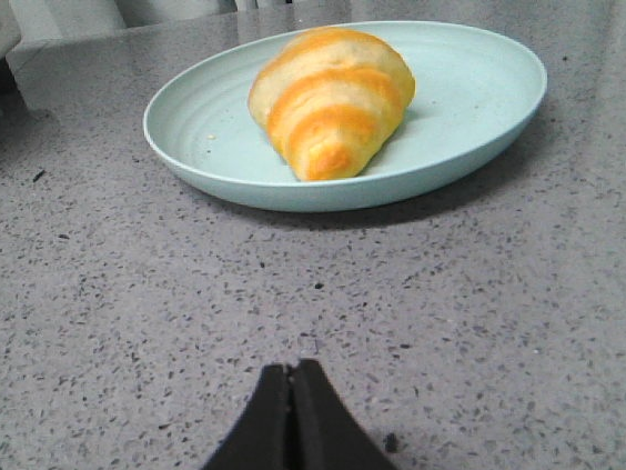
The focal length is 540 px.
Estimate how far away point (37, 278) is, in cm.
23.0
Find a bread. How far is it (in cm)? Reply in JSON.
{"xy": [332, 97], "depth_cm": 24.4}
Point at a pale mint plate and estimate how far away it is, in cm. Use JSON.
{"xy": [481, 80], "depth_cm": 30.3}
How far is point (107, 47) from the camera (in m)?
0.497
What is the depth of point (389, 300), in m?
0.191
